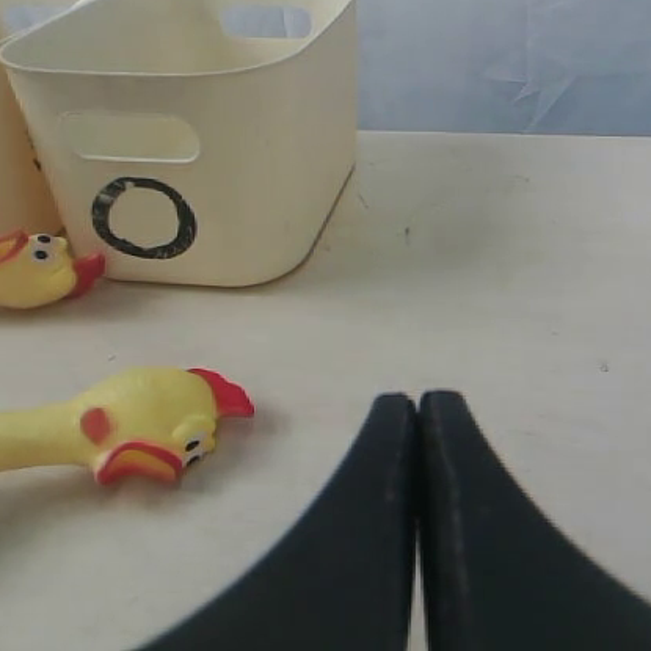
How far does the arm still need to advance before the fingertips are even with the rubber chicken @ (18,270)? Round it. 31 cm forward.
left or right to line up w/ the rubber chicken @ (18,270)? left
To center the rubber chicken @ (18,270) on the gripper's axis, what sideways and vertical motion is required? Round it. 23 cm left, then 10 cm down.
